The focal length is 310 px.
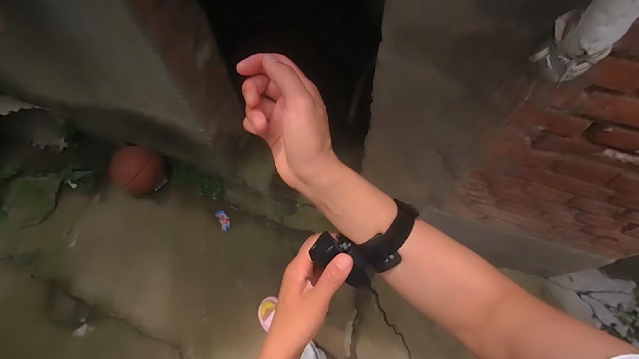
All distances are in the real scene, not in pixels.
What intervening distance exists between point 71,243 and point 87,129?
58.3 cm

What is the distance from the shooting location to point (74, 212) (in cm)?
156.1

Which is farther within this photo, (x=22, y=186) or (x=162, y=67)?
(x=22, y=186)

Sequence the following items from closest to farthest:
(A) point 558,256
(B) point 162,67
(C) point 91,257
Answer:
(B) point 162,67 < (A) point 558,256 < (C) point 91,257

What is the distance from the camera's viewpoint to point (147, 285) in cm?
132.6

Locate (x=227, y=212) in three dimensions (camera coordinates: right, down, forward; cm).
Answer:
(-44.6, 15.9, 148.2)

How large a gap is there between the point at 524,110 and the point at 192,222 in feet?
4.588

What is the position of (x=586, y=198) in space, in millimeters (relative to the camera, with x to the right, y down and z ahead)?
(658, 46, 758)

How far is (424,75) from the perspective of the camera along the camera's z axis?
0.600m

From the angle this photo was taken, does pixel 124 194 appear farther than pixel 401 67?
Yes

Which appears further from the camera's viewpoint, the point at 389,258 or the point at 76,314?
the point at 76,314

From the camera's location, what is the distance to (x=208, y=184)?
1.505 m

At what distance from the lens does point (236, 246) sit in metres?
1.424

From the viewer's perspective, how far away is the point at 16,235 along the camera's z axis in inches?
57.17

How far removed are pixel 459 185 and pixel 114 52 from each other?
1.094m

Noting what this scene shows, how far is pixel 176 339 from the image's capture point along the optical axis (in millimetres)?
1238

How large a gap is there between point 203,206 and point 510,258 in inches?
53.78

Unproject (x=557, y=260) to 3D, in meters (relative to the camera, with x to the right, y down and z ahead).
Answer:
(0.853, 0.290, 1.099)

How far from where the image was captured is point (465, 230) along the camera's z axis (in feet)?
3.645

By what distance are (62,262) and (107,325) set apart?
0.419 meters

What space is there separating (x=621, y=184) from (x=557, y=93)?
337 mm

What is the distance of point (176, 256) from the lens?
1.401m

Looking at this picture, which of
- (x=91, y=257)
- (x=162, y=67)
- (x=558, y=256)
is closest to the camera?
(x=162, y=67)
